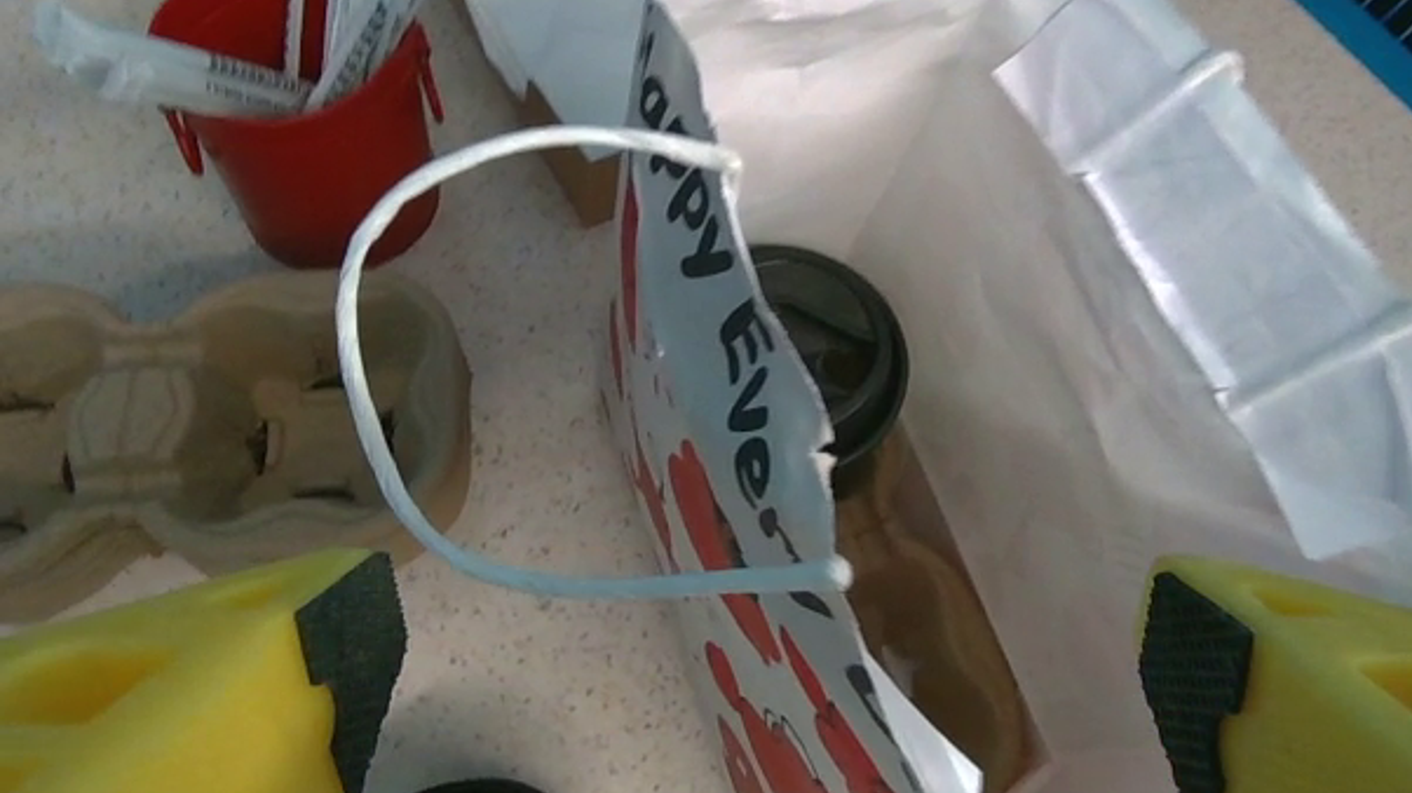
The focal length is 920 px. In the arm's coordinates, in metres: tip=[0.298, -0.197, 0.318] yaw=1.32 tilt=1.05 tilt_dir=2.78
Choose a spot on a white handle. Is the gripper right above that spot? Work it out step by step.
White handle: pixel (822, 571)
Spot straight below the gripper: (611, 773)
Offset right in the picture ≈ 0.017 m
Offset up in the picture ≈ 0.013 m
Picture right, in the arm's axes = (cos(yaw), sin(yaw)) = (cos(1.32), sin(1.32)) = (0.248, 0.969)
Picture up, in the arm's axes = (-sin(yaw), cos(yaw)) = (-0.969, 0.248)
Move = offset right × picture right + offset up × picture up = 0.017 × (0.248, 0.969) + 0.013 × (-0.969, 0.248) = (-0.008, 0.020) m
Goal = tip + move = (0.298, -0.197) + (-0.008, 0.020) = (0.290, -0.177) m
Distance to move = √((-0.008)² + 0.020²) = 0.022 m
Lined up (within 0.02 m)? 0.022 ≥ 0.02, so no
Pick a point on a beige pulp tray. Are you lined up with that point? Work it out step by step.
Beige pulp tray: pixel (195, 439)
Spot straight below the gripper: (611, 773)
Offset right in the picture ≈ -0.155 m
Offset up in the picture ≈ 0.092 m
Picture right, in the arm's axes = (cos(yaw), sin(yaw)) = (cos(1.32), sin(1.32)) = (0.248, 0.969)
Picture up, in the arm's axes = (-sin(yaw), cos(yaw)) = (-0.969, 0.248)
Move = offset right × picture right + offset up × picture up = -0.155 × (0.248, 0.969) + 0.092 × (-0.969, 0.248) = (-0.128, -0.127) m
Goal = tip + move = (0.298, -0.197) + (-0.128, -0.127) = (0.170, -0.324) m
Distance to move = √((-0.128)² + (-0.127)²) = 0.180 m
Lined up (within 0.02 m)? 0.180 ≥ 0.02, so no
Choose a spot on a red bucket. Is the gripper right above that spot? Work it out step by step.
Red bucket: pixel (310, 172)
Spot straight below the gripper: (611, 773)
Offset right in the picture ≈ -0.144 m
Offset up in the picture ≈ 0.205 m
Picture right, in the arm's axes = (cos(yaw), sin(yaw)) = (cos(1.32), sin(1.32)) = (0.248, 0.969)
Picture up, in the arm's axes = (-sin(yaw), cos(yaw)) = (-0.969, 0.248)
Move = offset right × picture right + offset up × picture up = -0.144 × (0.248, 0.969) + 0.205 × (-0.969, 0.248) = (-0.234, -0.089) m
Goal = tip + move = (0.298, -0.197) + (-0.234, -0.089) = (0.064, -0.286) m
Distance to move = √((-0.234)² + (-0.089)²) = 0.250 m
Lined up (within 0.02 m)? 0.250 ≥ 0.02, so no
